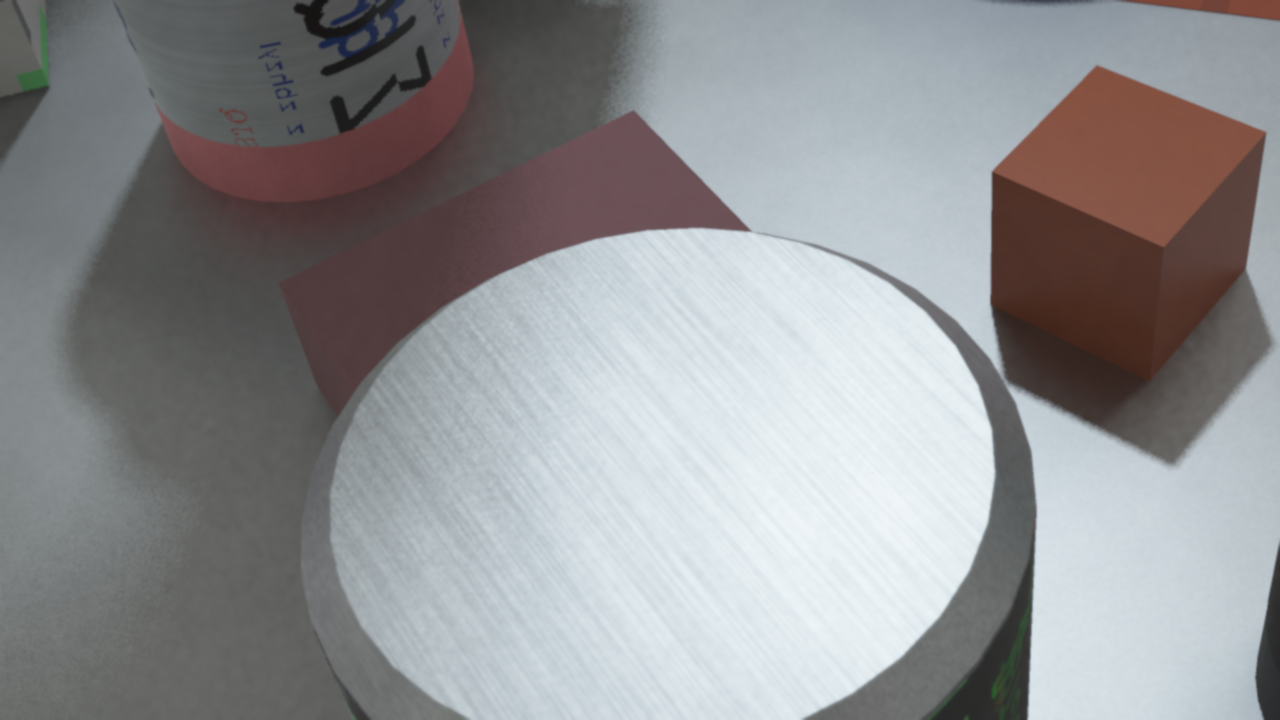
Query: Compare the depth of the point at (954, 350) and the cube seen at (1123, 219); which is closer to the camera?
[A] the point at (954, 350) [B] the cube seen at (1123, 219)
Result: [A]
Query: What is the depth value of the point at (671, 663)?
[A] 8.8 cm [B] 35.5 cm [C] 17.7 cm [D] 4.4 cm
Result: [C]
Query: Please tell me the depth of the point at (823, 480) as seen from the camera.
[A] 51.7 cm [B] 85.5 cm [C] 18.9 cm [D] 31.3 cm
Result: [C]
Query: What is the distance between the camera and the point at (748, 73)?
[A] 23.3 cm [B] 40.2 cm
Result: [B]
